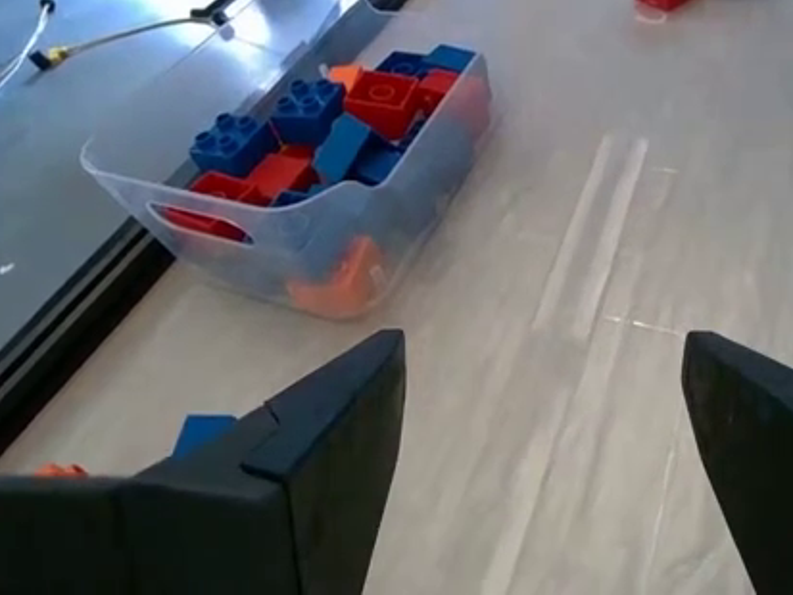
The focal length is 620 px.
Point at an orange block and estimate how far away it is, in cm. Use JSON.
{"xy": [338, 298], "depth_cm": 27.8}
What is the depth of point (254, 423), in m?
0.072
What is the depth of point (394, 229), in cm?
28.9
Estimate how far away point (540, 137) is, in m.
0.355
